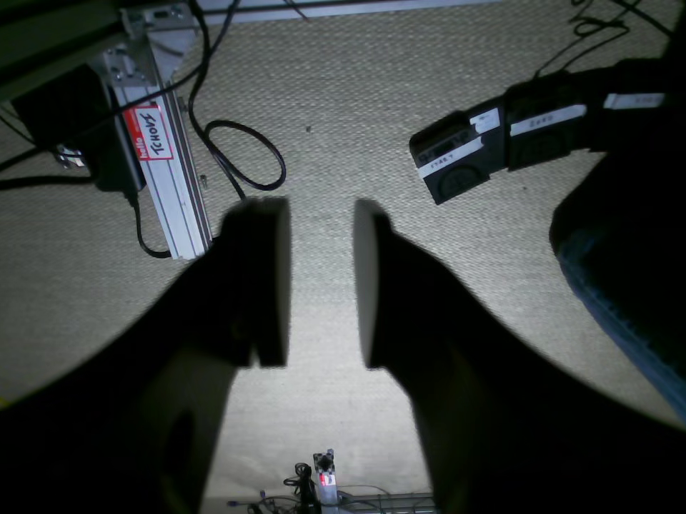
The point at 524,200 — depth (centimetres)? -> From the viewpoint of this photo, the point at 524,200 is 74.4 centimetres away.
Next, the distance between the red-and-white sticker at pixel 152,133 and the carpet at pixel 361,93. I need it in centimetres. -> The Euclidean distance from the red-and-white sticker at pixel 152,133 to the carpet at pixel 361,93 measures 31.5 centimetres.
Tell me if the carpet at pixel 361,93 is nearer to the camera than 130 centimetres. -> yes
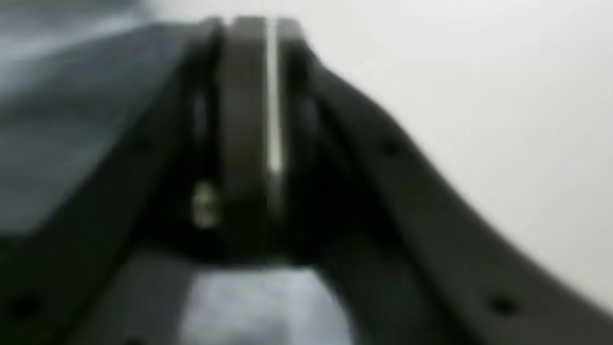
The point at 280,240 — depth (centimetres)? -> From the viewpoint of this photo, the point at 280,240 is 9.9 centimetres away.
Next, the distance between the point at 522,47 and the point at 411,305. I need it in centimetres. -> The Euclidean distance from the point at 522,47 to the point at 411,305 measures 9.9 centimetres.
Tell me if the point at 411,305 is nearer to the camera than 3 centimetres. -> no
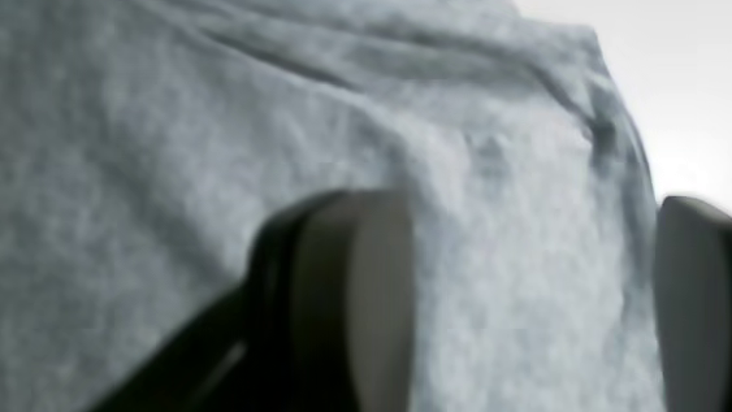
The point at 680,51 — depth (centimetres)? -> From the viewpoint of this photo, the point at 680,51 is 28.8 centimetres away.
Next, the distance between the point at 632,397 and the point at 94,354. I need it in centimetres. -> The Euclidean distance from the point at 632,397 to the point at 94,354 measures 16.8 centimetres.
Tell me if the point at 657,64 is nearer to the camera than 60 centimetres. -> yes
